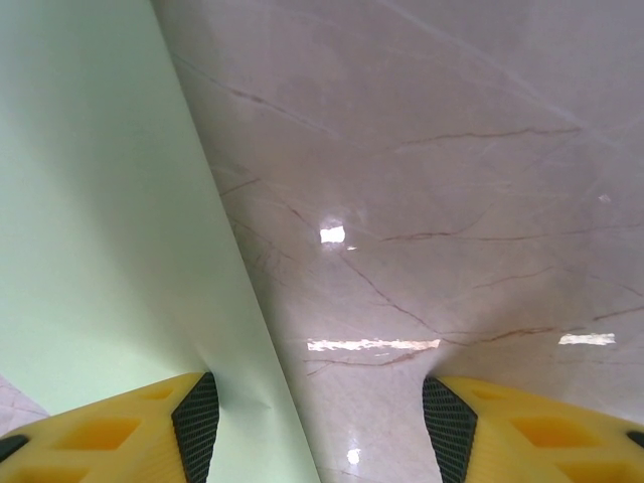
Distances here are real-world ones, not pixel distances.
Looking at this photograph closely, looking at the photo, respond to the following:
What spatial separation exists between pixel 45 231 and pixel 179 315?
0.031 meters

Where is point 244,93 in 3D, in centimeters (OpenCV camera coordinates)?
(-1.1, -2.3, 5.9)

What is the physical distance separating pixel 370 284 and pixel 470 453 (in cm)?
3.5

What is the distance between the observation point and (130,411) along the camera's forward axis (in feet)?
0.231

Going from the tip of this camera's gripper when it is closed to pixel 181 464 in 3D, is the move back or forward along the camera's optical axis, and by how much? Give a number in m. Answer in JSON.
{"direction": "back", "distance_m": 0.021}

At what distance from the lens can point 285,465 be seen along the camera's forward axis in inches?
4.46

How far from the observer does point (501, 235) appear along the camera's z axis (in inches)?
2.56

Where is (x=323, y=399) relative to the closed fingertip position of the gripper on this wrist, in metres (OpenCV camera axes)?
(0.000, 0.005, 0.007)

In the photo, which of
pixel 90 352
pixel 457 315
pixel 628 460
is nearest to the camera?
pixel 628 460

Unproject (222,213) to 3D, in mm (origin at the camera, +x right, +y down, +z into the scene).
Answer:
(-17, -5, 71)

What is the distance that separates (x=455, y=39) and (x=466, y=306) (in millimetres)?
46

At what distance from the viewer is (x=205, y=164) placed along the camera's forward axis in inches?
2.61

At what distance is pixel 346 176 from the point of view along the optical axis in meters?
0.064

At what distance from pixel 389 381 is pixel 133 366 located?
6.3cm

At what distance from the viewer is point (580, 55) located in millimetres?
49

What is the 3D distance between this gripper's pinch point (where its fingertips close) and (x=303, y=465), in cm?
3.8

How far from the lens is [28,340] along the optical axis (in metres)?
0.103

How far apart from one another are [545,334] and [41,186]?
0.099m

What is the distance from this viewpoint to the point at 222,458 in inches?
4.55

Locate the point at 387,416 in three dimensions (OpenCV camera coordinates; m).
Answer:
(0.018, 0.043, 0.099)

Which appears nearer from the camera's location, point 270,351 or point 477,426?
point 477,426

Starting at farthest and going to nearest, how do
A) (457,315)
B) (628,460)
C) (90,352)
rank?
(90,352), (457,315), (628,460)

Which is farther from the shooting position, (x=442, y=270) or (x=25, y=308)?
(x=25, y=308)

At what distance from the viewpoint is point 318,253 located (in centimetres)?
7.4

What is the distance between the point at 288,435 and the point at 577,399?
6.9 cm

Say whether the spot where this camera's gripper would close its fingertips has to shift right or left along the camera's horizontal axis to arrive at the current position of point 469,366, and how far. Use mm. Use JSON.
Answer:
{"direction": "right", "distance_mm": 31}
